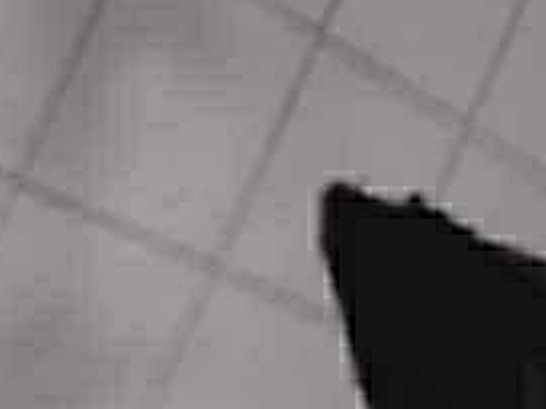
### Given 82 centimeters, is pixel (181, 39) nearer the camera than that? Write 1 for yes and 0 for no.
0

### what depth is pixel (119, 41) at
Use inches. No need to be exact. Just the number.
47

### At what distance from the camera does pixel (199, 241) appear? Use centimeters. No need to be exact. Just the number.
130

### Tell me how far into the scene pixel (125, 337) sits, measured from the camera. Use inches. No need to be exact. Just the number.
50

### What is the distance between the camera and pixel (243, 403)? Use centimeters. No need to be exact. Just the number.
137

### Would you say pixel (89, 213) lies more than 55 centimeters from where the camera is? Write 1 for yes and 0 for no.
1

